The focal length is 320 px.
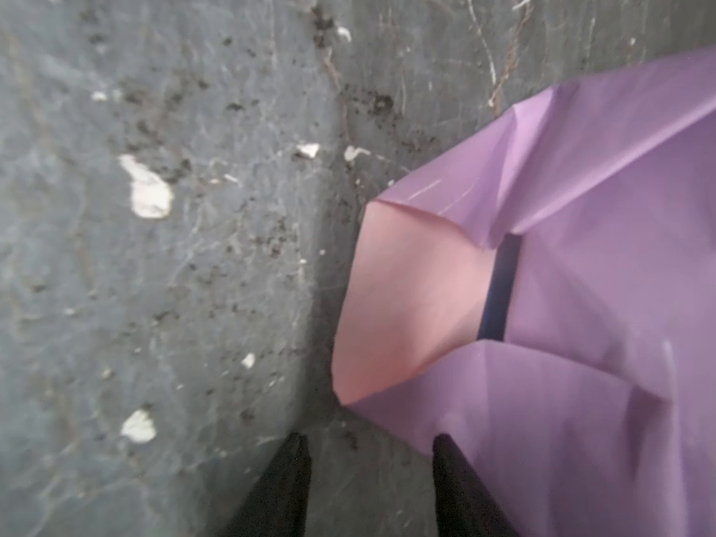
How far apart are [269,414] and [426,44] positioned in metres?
0.113

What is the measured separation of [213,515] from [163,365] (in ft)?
0.143

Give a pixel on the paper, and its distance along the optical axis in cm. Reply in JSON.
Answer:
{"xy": [674, 227], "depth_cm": 6.6}

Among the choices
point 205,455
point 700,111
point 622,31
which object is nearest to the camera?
point 700,111

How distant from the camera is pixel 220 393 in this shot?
0.086 metres

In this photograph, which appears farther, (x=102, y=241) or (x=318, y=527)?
(x=318, y=527)

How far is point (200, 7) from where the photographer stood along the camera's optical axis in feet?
0.235

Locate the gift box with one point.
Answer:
(500, 291)

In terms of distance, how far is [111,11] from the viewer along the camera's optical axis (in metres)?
0.066

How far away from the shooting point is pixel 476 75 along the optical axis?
0.349ft

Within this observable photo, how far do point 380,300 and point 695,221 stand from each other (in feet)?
0.246

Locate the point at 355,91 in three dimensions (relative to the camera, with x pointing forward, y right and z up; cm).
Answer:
(8.9, -0.1, 4.6)

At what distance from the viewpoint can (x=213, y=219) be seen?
79 mm

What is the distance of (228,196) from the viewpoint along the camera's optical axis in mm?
80

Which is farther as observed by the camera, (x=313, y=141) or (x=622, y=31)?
(x=622, y=31)

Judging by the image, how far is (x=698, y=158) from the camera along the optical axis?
0.065m

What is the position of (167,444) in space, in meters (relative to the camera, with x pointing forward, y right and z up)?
(0.082, -0.047, -0.041)

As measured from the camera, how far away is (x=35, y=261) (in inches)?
2.63

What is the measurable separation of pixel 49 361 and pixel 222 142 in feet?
0.187
